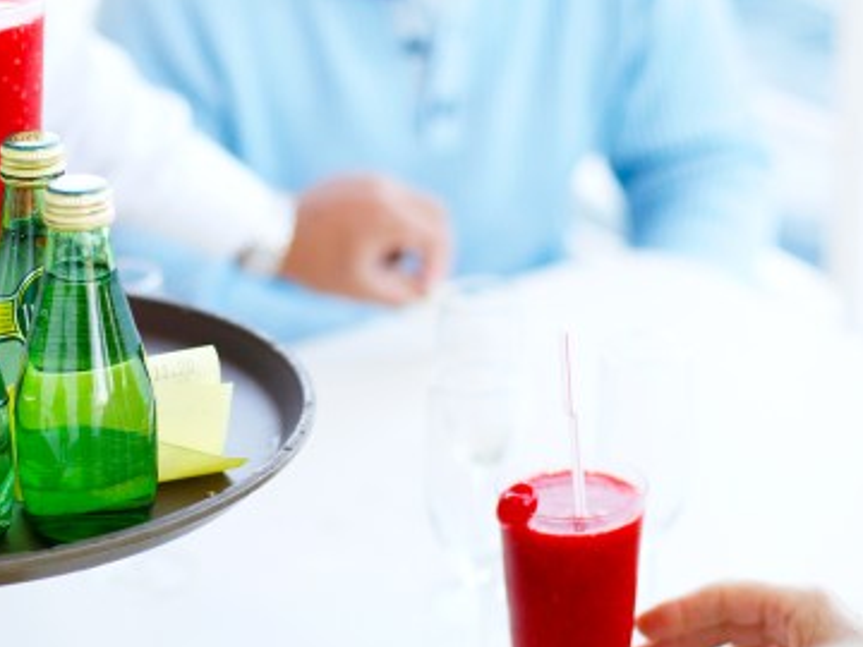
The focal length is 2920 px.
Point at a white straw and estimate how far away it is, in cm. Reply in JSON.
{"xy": [574, 432], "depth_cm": 139.2}
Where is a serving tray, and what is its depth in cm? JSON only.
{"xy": [17, 554], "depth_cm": 136.1}
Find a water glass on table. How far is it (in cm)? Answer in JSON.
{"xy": [471, 490], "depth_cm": 159.2}
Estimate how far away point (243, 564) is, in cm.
173.3
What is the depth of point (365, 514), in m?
1.786
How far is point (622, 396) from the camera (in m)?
1.572
